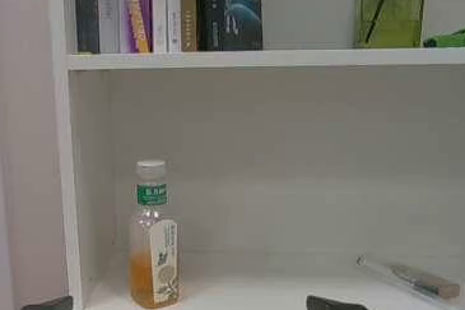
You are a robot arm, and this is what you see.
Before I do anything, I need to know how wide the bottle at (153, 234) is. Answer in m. 0.064 m
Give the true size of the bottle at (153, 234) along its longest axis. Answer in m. Maybe 0.205 m.
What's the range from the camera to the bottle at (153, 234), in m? The depth is 0.674 m.
